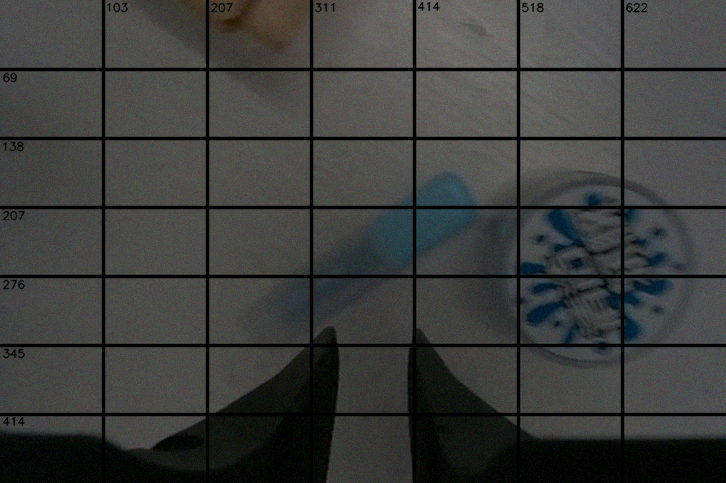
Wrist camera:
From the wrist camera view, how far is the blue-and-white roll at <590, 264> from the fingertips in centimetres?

7.8 centimetres

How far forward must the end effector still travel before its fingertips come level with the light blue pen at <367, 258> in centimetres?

7.6 centimetres

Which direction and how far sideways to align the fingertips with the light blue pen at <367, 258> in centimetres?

0.6 centimetres to the left

